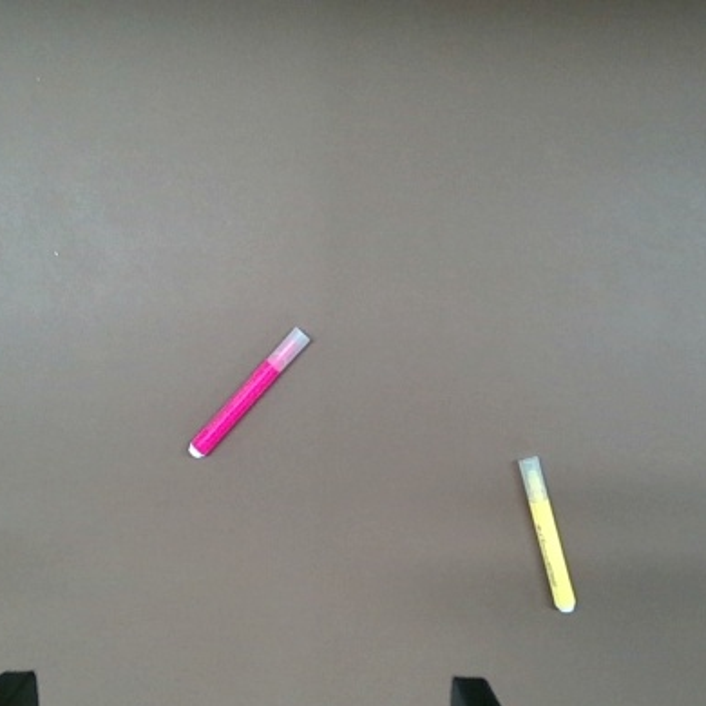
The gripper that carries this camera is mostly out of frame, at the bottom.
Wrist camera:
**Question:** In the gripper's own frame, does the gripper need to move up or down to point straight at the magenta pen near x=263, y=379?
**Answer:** Move up.

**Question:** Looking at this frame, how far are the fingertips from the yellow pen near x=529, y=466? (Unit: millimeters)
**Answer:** My estimate: 447 mm.

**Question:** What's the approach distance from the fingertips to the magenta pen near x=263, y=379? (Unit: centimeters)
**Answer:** It's 41 cm.

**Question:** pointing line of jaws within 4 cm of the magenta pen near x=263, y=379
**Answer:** No

